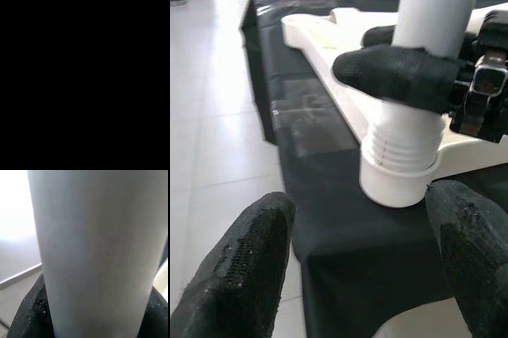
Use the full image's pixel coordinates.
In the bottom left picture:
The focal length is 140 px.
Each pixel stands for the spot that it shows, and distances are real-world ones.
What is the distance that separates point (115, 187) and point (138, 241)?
22 millimetres

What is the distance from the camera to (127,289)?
0.206 feet

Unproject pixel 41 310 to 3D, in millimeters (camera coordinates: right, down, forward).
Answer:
(-18, 24, 61)

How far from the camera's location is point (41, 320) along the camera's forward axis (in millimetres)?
60

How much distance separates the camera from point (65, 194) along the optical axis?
52 mm

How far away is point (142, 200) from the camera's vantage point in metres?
0.053

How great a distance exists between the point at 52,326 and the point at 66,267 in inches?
1.13

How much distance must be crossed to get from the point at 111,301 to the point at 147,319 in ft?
0.060

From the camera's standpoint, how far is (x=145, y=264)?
0.202 feet

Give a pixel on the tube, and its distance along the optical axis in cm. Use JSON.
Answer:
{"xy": [103, 240], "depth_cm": 5.5}

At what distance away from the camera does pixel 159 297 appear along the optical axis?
0.070m

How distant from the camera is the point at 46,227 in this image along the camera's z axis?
5.9 cm

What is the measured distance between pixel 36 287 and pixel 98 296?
3.0 cm

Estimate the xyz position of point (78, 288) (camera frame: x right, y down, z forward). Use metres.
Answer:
(-0.002, 0.015, 0.062)

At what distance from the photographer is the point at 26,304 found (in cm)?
6.1
